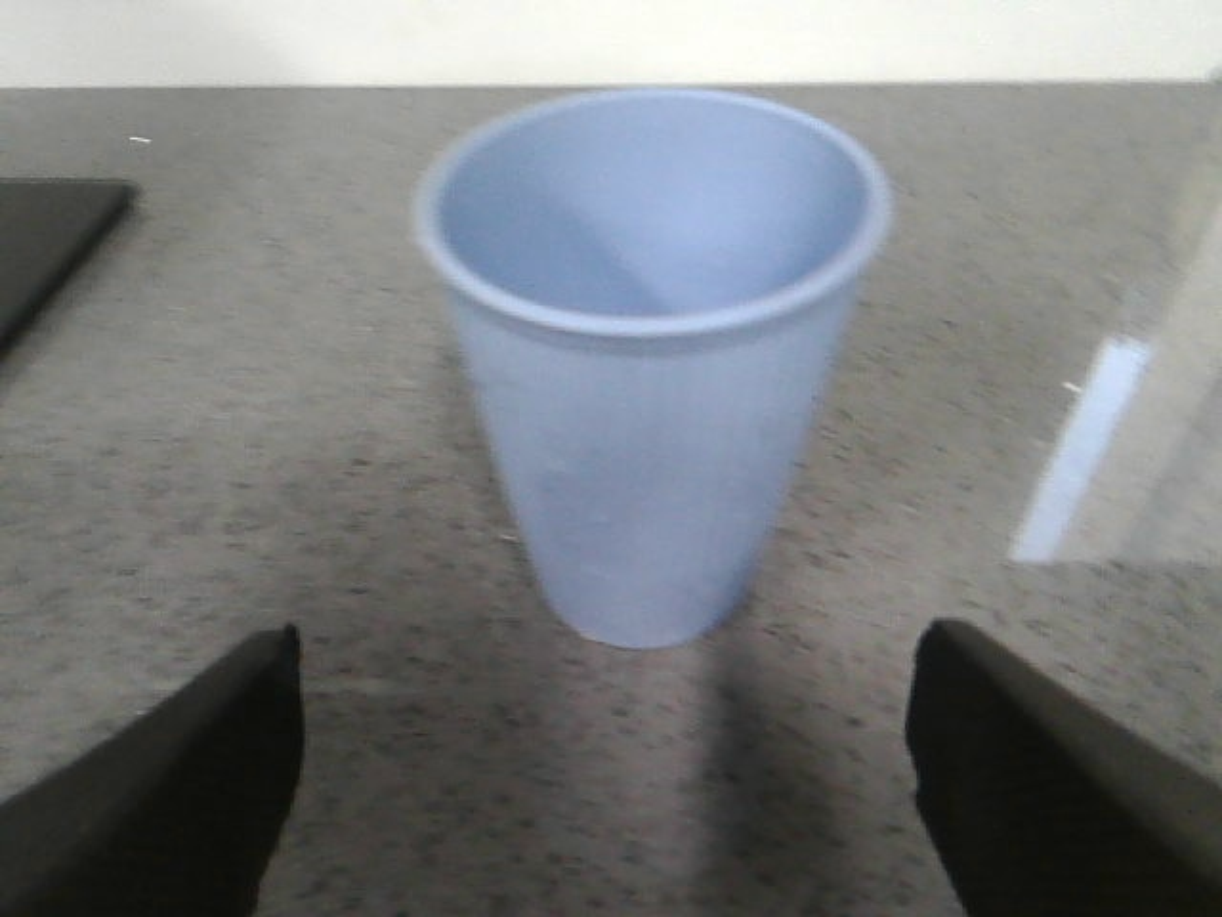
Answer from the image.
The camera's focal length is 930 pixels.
[request] How far should the jaws open to grab the light blue tapered plastic cup (millimeters)? Roughly is fine.
[reply] 72 millimetres.
